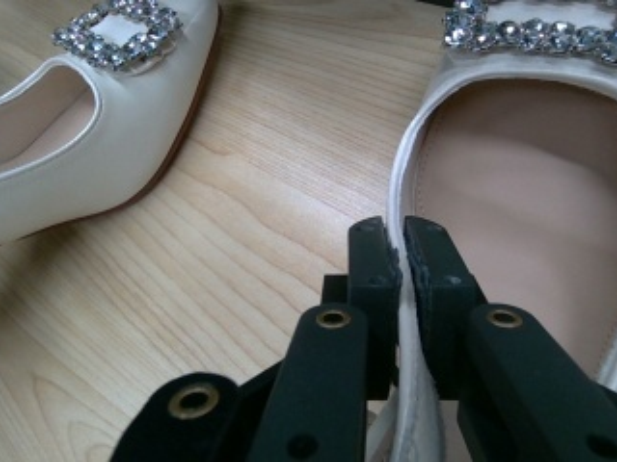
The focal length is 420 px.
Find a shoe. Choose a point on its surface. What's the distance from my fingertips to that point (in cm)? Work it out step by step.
Where the fingertips would meet: pixel (392, 262), depth ≈ 11.2 cm
Shoe: pixel (107, 79), depth ≈ 16.4 cm
Forward = object depth − fingertip depth = 16.4 − 11.2 = 5.2 cm
Right of the fingertips ≈ -10.8 cm
Down from the fingertips ≈ -6.8 cm
Distance = √(forward² + right² + down²) = √(5.2² + (-10.8)² + (-6.8)²) = 13.8 cm
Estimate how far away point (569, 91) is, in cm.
14.0
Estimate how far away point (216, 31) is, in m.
0.20
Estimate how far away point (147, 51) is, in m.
0.17
